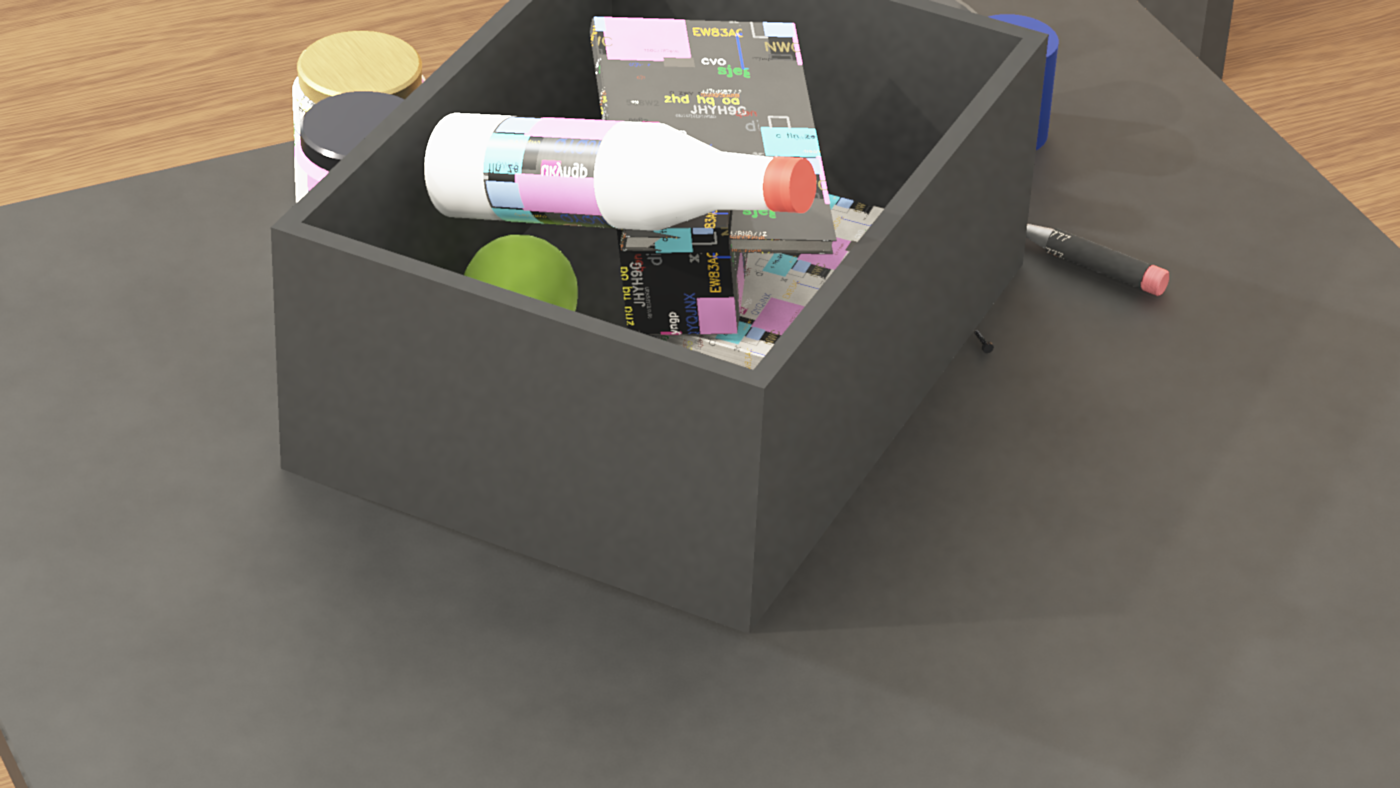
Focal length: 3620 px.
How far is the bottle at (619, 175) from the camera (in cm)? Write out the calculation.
Physical size ≈ 5.8 cm
Opposite edges: (617, 227), (623, 122)
Apparent size = √((623 - 617)² + (227 - 122)²) = 105 px
Depth = focal length × physical size / apparent size = 3620 × 5.8 / 105 = 200.0 cm
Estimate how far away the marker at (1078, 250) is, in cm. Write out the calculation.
Physical size ≈ 9.9 cm
Opposite edges: (1027, 230), (1166, 285)
Apparent size = √((1166 - 1027)² + (285 - 230)²) = 149 px
Depth = focal length × physical size / apparent size = 3620 × 9.9 / 149 = 240.5 cm
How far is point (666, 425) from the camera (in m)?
1.932
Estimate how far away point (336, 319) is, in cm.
200.1
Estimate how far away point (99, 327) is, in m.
2.189
